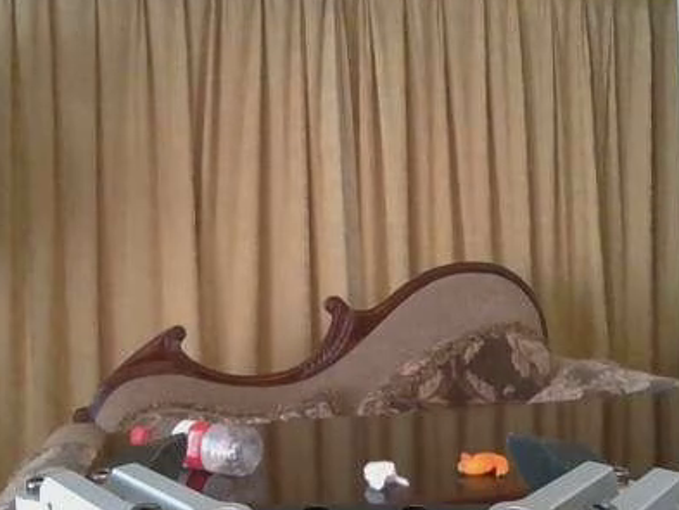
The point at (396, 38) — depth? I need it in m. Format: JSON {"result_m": 3.0}
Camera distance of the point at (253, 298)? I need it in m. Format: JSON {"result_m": 2.8}
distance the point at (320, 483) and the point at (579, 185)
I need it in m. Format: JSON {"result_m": 2.7}
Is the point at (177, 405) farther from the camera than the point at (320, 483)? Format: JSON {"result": true}
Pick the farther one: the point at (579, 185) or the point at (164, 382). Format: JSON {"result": "point at (579, 185)"}
